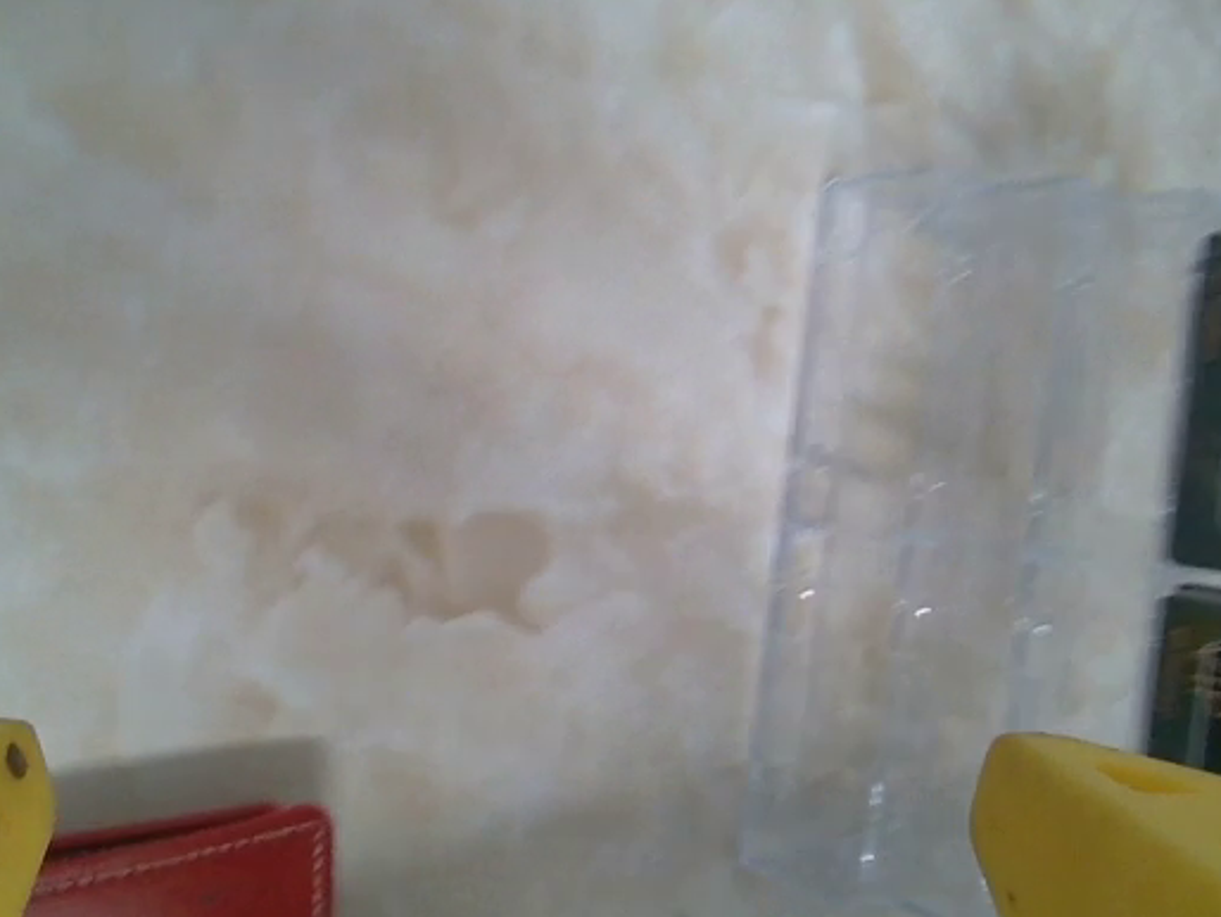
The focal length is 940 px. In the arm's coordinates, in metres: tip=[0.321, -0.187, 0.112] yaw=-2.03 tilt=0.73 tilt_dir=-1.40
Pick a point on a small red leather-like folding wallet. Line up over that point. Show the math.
Small red leather-like folding wallet: pixel (205, 901)
Going straight down, the gripper lands at: (194, 590)
Gap right in the image ≈ -0.003 m
Gap up in the image ≈ -0.055 m
Image right, in the arm's axes = (cos(yaw), sin(yaw)) = (cos(-2.03), sin(-2.03)) = (-0.443, -0.896)
Image up, in the arm's axes = (-sin(yaw), cos(yaw)) = (0.896, -0.443)
Move = gap right · image right + gap up · image up = -0.003 · (-0.443, -0.896) + (-0.055) · (0.896, -0.443) = (-0.048, 0.027) m
Goal = tip + move = (0.321, -0.187) + (-0.048, 0.027) = (0.273, -0.160) m
Distance to move = √((-0.048)² + 0.027²) = 0.055 m
Lined up to begin with (within 0.02 m)? 0.055 ≥ 0.02, so no
